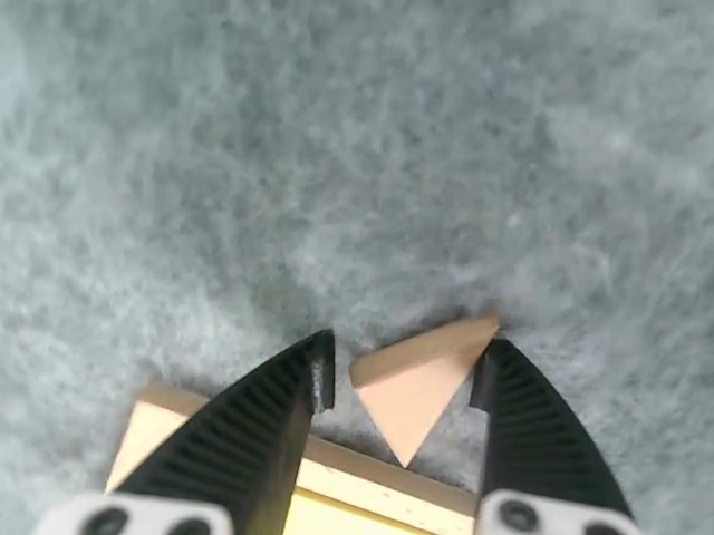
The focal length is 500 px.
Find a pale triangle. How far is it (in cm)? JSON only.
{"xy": [414, 383], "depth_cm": 11.1}
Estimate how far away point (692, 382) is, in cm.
11.8
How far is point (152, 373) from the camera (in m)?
0.12
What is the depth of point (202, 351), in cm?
12.0
